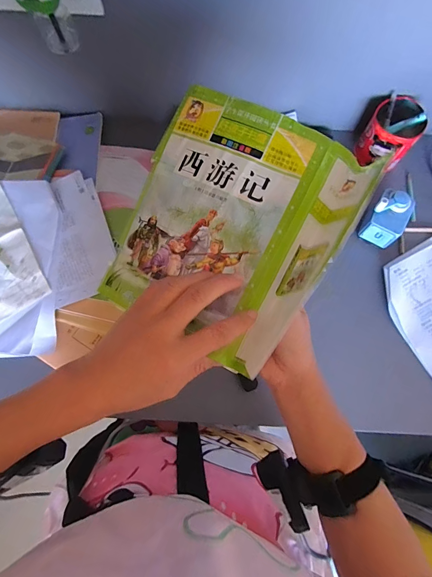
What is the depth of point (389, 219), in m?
0.520
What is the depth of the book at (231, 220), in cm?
31.0
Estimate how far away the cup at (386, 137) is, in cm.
59.2
